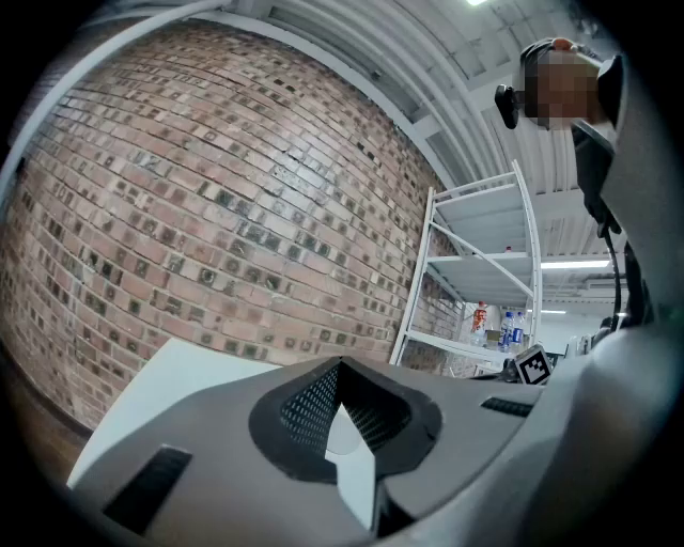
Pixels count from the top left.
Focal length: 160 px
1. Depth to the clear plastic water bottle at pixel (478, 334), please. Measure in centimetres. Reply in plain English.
It's roughly 57.8 cm from the lens.
